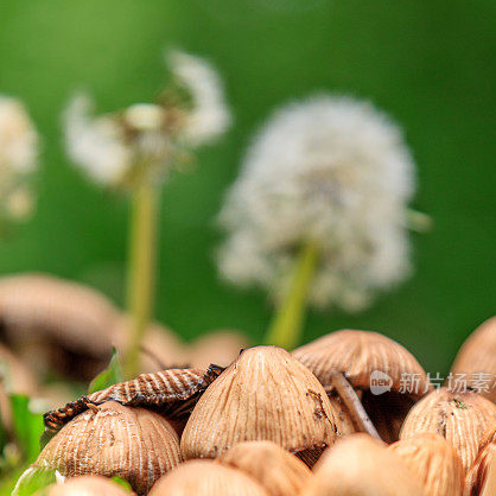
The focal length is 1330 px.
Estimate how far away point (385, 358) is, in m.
0.160
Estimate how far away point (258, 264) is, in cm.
28.2
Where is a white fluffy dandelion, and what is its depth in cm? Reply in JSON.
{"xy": [323, 204], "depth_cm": 26.5}
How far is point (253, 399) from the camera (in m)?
0.149
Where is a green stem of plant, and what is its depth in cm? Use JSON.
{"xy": [141, 269], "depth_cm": 26.4}
